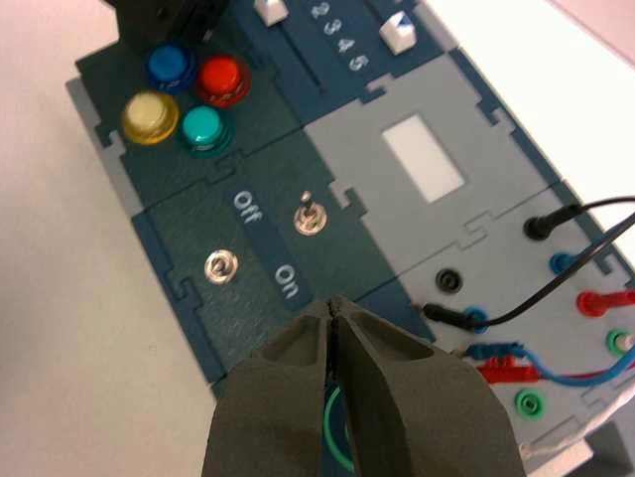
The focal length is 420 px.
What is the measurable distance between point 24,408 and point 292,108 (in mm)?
271

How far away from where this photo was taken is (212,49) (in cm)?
25.2

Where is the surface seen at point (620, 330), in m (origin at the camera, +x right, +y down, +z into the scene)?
(0.149, 0.045, 0.211)

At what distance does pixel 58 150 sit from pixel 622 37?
46.3 centimetres

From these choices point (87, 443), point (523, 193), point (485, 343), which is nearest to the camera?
point (485, 343)

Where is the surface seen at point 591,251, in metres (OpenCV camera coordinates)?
(0.123, 0.006, 0.191)

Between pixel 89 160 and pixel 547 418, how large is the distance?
1.145 feet

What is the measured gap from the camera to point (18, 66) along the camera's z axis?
35.1 cm

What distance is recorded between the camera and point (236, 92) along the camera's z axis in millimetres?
242

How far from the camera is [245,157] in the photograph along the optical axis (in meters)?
0.23

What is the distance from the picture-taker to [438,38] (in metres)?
0.26

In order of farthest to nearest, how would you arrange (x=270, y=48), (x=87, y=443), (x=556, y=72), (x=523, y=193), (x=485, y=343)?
(x=556, y=72) → (x=87, y=443) → (x=270, y=48) → (x=523, y=193) → (x=485, y=343)

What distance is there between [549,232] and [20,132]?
0.39 meters

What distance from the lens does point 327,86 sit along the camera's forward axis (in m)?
0.25

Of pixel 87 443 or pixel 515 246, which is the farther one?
pixel 87 443

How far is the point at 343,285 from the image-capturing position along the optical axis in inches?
8.56

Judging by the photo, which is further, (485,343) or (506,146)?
(506,146)

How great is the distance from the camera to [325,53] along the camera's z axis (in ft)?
0.82

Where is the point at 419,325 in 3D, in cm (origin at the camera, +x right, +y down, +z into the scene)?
(5.1, 4.4, 21.3)

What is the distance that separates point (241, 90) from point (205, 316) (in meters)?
0.13

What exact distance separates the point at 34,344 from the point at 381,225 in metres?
0.26

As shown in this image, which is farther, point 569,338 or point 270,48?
point 270,48

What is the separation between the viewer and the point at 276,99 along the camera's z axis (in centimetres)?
24.3
